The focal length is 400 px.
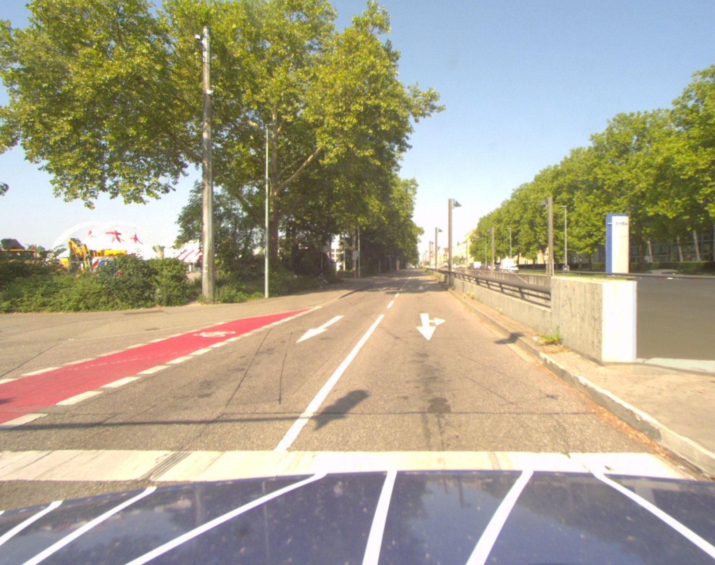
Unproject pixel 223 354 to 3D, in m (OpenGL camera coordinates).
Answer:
(-2.68, -1.45, -8.53)

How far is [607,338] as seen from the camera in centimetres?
462

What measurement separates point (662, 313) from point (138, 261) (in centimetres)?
1694

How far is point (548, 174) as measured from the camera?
68.4 meters

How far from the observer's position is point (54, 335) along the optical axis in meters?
11.9

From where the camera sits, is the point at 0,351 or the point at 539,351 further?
the point at 0,351

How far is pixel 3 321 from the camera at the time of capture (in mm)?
14061

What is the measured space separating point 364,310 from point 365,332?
5.68 m

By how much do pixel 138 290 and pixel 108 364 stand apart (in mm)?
8944

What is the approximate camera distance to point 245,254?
69.9 ft

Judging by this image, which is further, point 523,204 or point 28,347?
point 523,204

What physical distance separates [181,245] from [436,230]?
40.4 meters

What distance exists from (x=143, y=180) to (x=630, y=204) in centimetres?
4164

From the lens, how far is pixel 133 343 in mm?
10401

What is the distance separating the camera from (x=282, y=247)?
30118mm

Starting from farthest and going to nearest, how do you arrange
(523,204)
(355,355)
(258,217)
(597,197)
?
1. (523,204)
2. (597,197)
3. (258,217)
4. (355,355)

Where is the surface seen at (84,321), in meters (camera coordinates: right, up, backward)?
(-8.91, -1.24, -14.15)

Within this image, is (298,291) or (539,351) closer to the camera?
(539,351)

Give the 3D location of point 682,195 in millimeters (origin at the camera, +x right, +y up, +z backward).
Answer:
(24178, 6446, -27558)

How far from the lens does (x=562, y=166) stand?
55.5 metres

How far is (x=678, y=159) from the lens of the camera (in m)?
26.9

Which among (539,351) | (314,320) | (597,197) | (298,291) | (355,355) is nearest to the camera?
(539,351)

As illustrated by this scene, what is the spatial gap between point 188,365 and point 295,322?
18.5 ft
